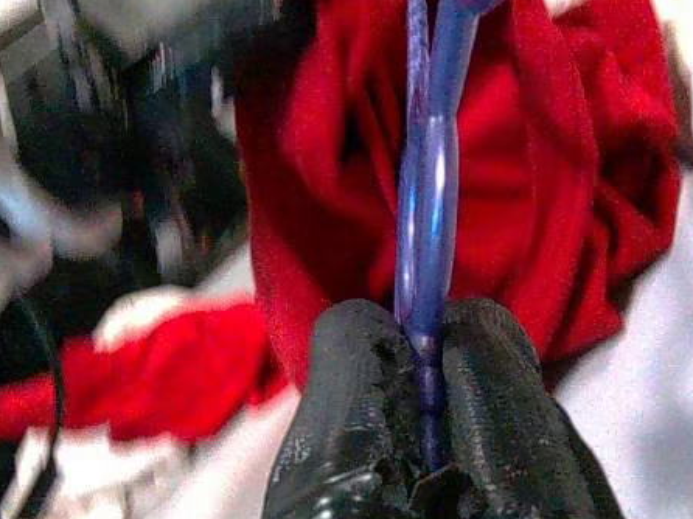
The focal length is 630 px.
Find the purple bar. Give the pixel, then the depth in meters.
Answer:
(431, 146), 0.091 meters

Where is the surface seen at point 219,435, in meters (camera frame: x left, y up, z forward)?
(0.098, -0.137, 0.486)

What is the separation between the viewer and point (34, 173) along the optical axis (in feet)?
0.66

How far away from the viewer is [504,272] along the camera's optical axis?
22.0 centimetres

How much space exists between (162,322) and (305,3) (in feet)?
1.23

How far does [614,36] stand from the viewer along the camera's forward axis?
24.1 cm

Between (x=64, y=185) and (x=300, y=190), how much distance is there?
7.6cm

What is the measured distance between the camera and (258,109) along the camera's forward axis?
0.688 feet

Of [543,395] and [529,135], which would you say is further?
[529,135]

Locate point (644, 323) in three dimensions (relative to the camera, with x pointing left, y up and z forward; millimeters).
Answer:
(-98, -21, 204)

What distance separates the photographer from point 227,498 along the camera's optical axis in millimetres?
395

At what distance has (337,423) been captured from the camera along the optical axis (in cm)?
6.5

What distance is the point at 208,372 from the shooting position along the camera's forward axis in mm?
492

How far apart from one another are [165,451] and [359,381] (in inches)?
18.74

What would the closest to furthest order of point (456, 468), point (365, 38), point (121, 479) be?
point (456, 468) → point (365, 38) → point (121, 479)

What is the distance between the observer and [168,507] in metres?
0.47

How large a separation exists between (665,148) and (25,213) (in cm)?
22.0

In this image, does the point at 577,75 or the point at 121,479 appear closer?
the point at 577,75
